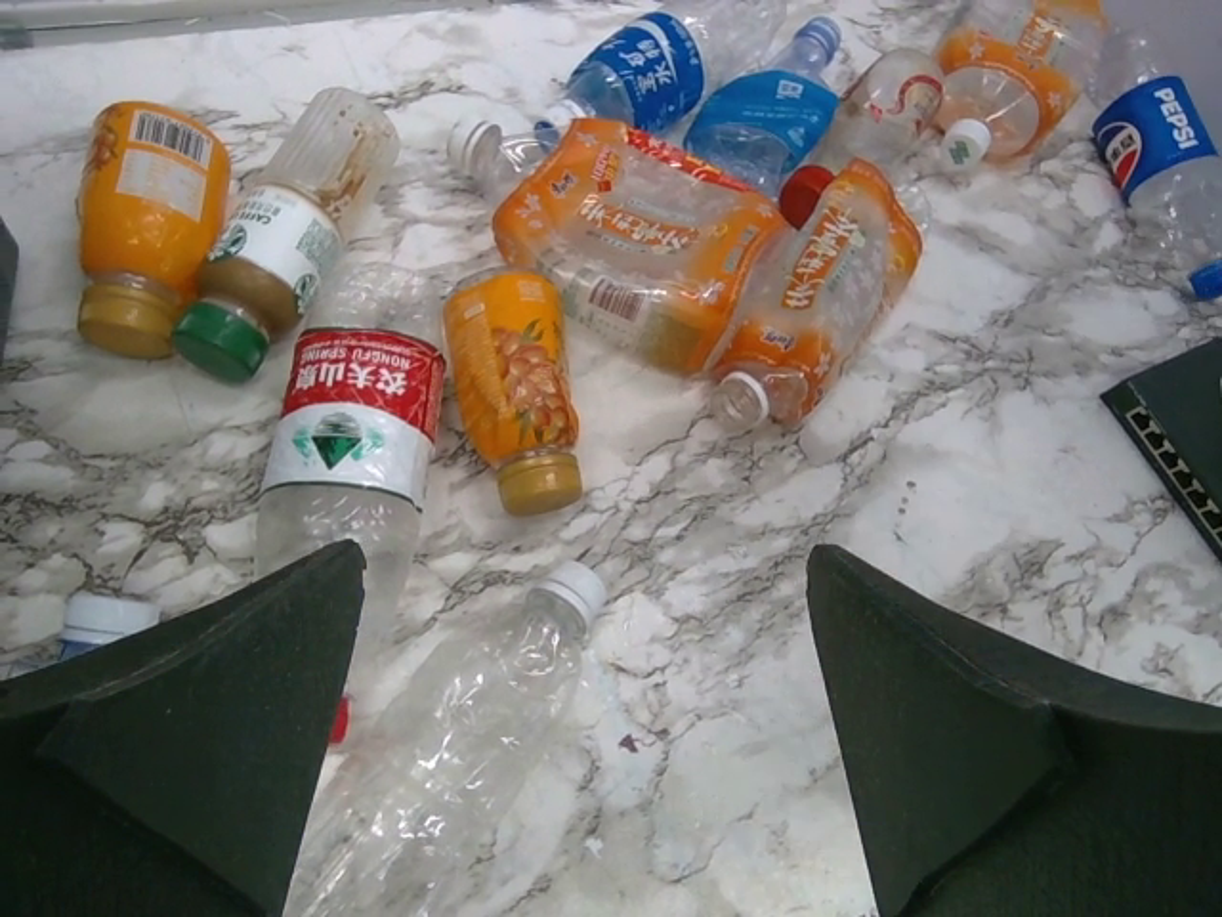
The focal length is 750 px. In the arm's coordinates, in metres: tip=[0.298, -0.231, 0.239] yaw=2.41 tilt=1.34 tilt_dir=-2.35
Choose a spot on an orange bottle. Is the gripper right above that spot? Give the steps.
Orange bottle: at (155, 182)
Where the gripper would land: (499, 716)
Offset right in the picture: about -0.184 m
Offset up in the picture: about 0.229 m
Picture right, in the arm's axes = (cos(yaw), sin(yaw)) = (cos(2.41), sin(2.41)) = (-0.744, 0.668)
Picture up, in the arm's axes = (-sin(yaw), cos(yaw)) = (-0.668, -0.744)
Move = offset right * picture right + offset up * picture up = -0.184 * (-0.744, 0.668) + 0.229 * (-0.668, -0.744) = (-0.016, -0.293) m
Goal = tip + move = (0.298, -0.231) + (-0.016, -0.293) = (0.282, -0.524) m
Distance to move = sqrt((-0.016)^2 + (-0.293)^2) = 0.293 m
Lined up (within 0.02 m)? 0.293 >= 0.02, so no
